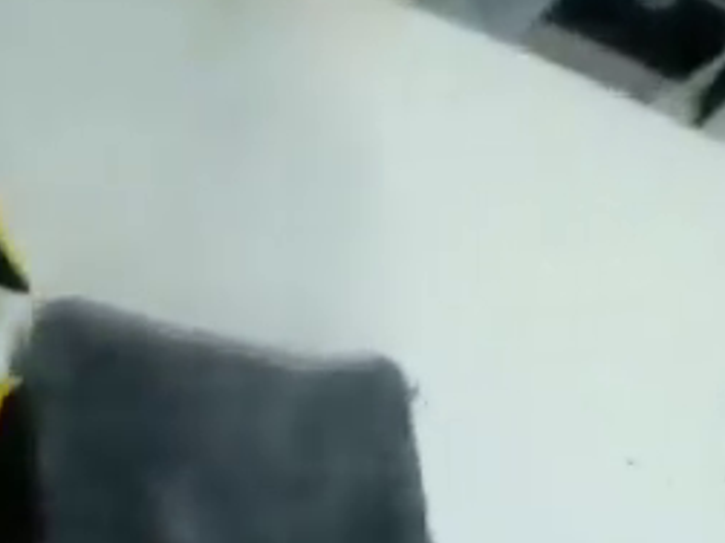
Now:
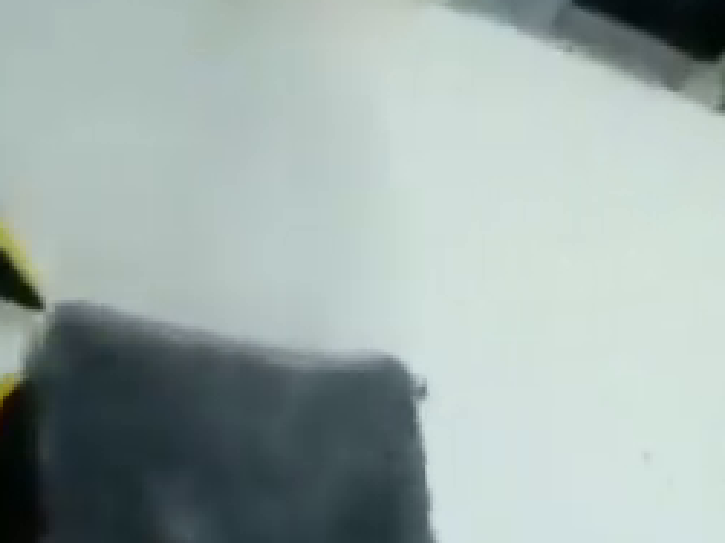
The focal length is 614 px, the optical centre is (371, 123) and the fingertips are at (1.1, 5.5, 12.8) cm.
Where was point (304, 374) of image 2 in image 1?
[302, 375]
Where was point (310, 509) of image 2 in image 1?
[310, 511]
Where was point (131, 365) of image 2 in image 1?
[130, 364]
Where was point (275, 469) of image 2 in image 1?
[275, 470]
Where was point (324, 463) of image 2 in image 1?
[323, 465]
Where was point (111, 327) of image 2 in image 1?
[109, 325]
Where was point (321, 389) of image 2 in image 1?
[319, 390]
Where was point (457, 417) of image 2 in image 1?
[452, 422]
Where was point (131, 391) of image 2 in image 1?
[130, 391]
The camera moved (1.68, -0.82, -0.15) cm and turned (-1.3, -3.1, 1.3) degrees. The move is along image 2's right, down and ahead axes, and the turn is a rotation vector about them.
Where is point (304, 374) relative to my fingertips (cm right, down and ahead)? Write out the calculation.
Match in image 1: (302, 375)
Lens distortion: large, but it has little effect on this depth
Without the rotation = (302, 375) rotated by (1.3, 3.1, -1.3) degrees = (341, 359)
Disparity in x = 341 - 304 = 37 px
Pixels from centre = 341 - 371 = -30 px
Depth = (focal length * move right - pixels from centre * move ahead) / disparity = (614 * 1.68 - (-30) * (-0.15)) / 37 = (1031.52 - 4.5) / 37 = 1027.02 / 37 = 27.8 cm
Right of the camera ~ -3.2 cm
Down from the camera ~ 12.1 cm
Offset = (right, down, depth) - fingertips = (-3.2, 12.1, 27.8) - (1.1, 5.5, 12.8) = (-4.3, 6.6, 15.0) cm
Between the fingers? no
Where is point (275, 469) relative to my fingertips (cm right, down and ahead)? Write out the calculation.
Match in image 1: (275, 470)
Lens distortion: large, but it has little effect on this depth
Without the rotation = (275, 470) rotated by (1.3, 3.1, -1.3) degrees = (317, 451)
Disparity in x = 317 - 275 = 42 px
Pixels from centre = 317 - 371 = -54 px
Depth = (focal length * move right - pixels from centre * move ahead) / disparity = (614 * 1.68 - (-54) * (-0.15)) / 42 = (1031.52 - 8.1) / 42 = 1023.42 / 42 = 24.4 cm
Right of the camera ~ -4.3 cm
Down from the camera ~ 15.7 cm
Offset = (right, down, depth) - fingertips = (-4.3, 15.7, 24.4) - (1.1, 5.5, 12.8) = (-5.4, 10.2, 11.6) cm
Between the fingers? no
